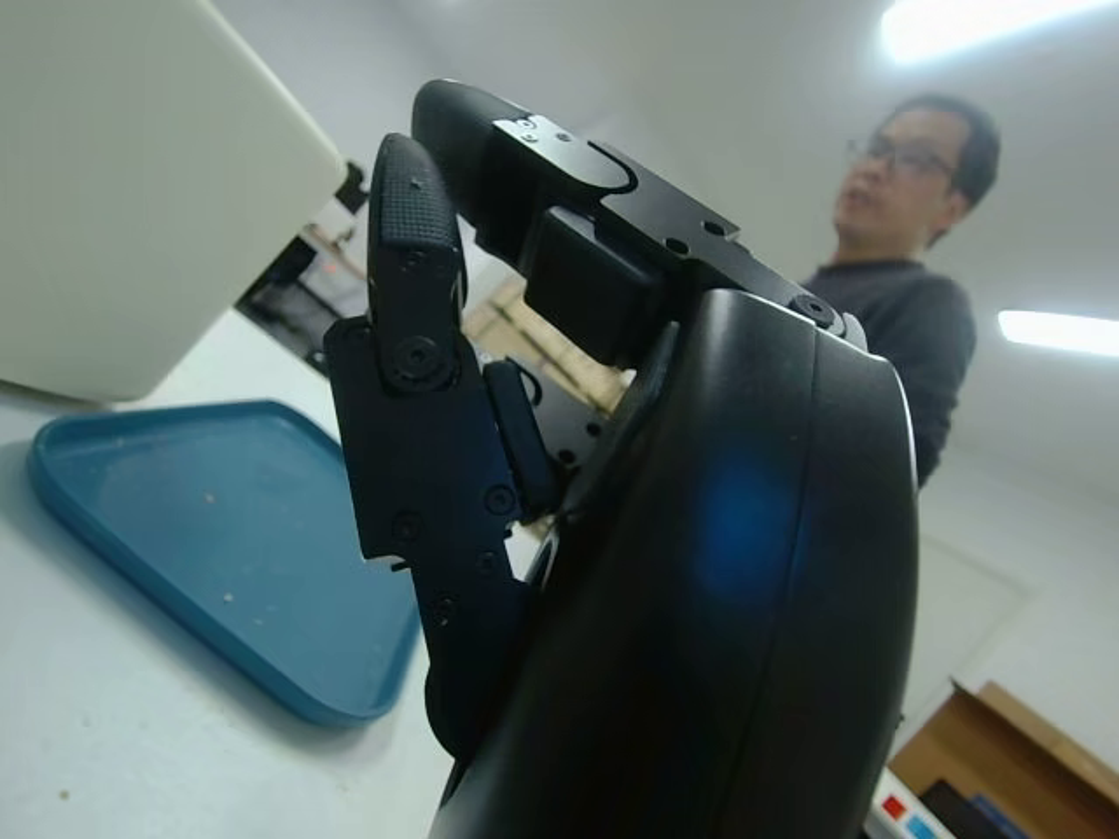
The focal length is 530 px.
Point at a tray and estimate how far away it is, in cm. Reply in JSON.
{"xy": [194, 526], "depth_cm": 22.9}
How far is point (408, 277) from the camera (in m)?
0.077
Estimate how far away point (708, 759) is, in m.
0.051
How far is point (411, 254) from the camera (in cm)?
7.7
